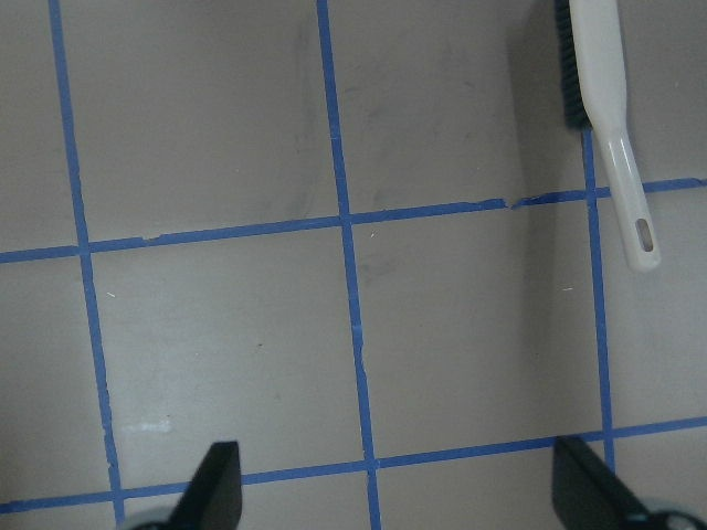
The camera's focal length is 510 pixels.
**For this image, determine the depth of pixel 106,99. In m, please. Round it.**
Roughly 0.47 m.

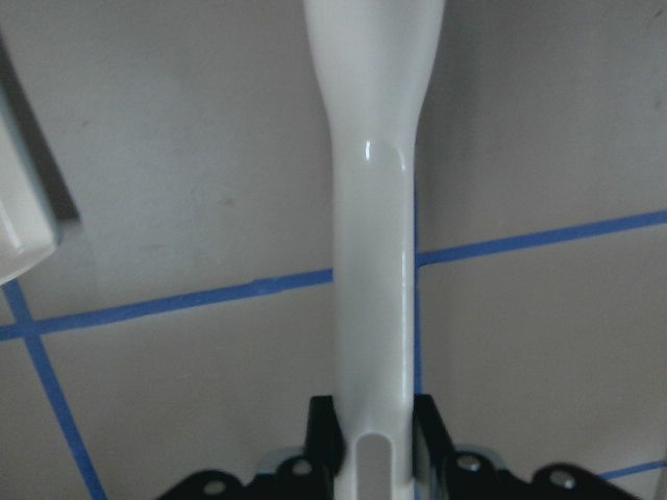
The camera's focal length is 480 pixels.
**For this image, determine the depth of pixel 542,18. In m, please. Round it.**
Roughly 0.27 m.

